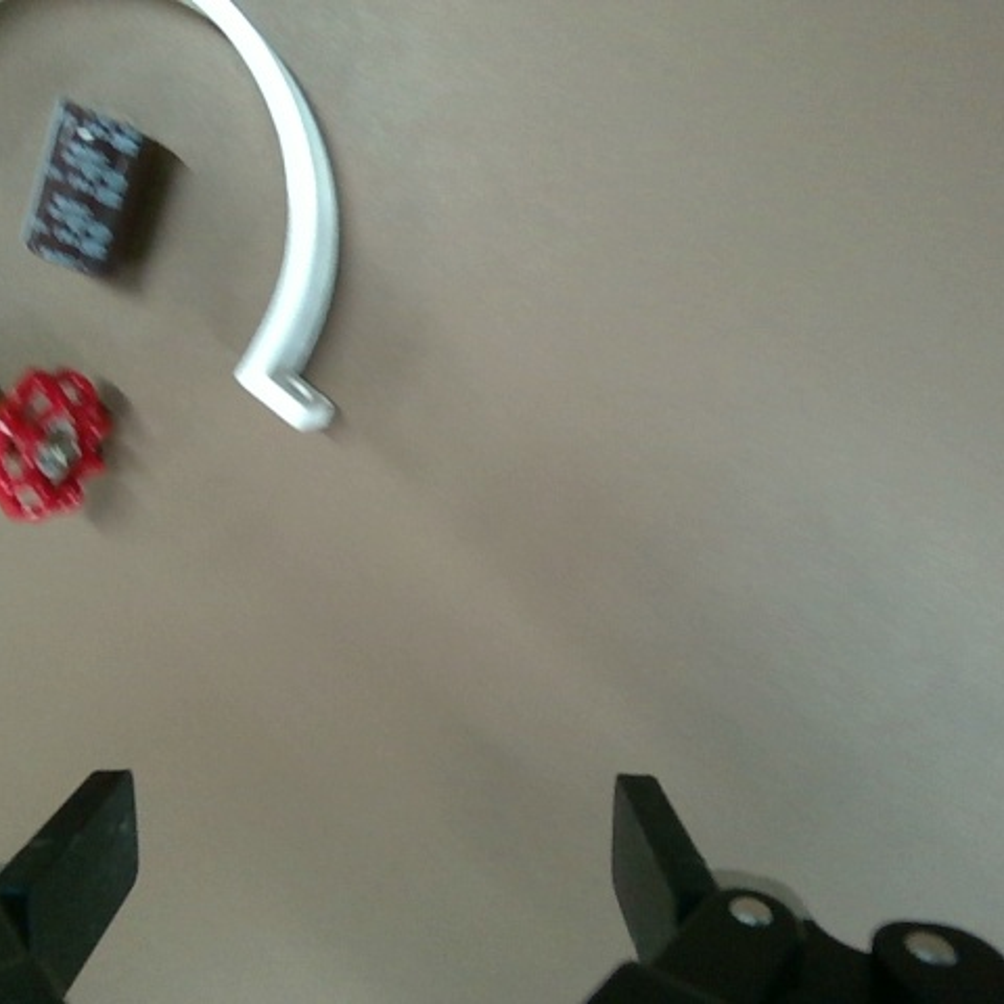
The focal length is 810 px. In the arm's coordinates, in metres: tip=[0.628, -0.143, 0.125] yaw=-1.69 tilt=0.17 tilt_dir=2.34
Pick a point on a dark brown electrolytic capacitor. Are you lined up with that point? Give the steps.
Dark brown electrolytic capacitor: at (95, 162)
Spot straight below the gripper: (436, 602)
Offset right in the picture ≈ -0.098 m
Offset up in the picture ≈ 0.148 m
Picture right, in the arm's axes = (cos(yaw), sin(yaw)) = (cos(-1.69), sin(-1.69)) = (-0.119, -0.993)
Picture up, in the arm's axes = (-sin(yaw), cos(yaw)) = (0.993, -0.119)
Move = offset right × picture right + offset up × picture up = -0.098 × (-0.119, -0.993) + 0.148 × (0.993, -0.119) = (0.159, 0.080) m
Target = tip + move = (0.628, -0.143) + (0.159, 0.080) = (0.787, -0.063) m
Length of the move = √(0.159² + 0.080²) = 0.178 m
Lined up (within 0.02 m)? 0.178 ≥ 0.02, so no
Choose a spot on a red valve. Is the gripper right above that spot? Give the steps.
Red valve: at (53, 423)
Spot straight below the gripper: (436, 602)
Offset right in the picture ≈ -0.119 m
Offset up in the picture ≈ 0.069 m
Picture right, in the arm's axes = (cos(yaw), sin(yaw)) = (cos(-1.69), sin(-1.69)) = (-0.119, -0.993)
Picture up, in the arm's axes = (-sin(yaw), cos(yaw)) = (0.993, -0.119)
Move = offset right × picture right + offset up × picture up = -0.119 × (-0.119, -0.993) + 0.069 × (0.993, -0.119) = (0.083, 0.110) m
Target = tip + move = (0.628, -0.143) + (0.083, 0.110) = (0.711, -0.033) m
Length of the move = √(0.083² + 0.110²) = 0.138 m
Lined up (within 0.02 m)? 0.138 ≥ 0.02, so no
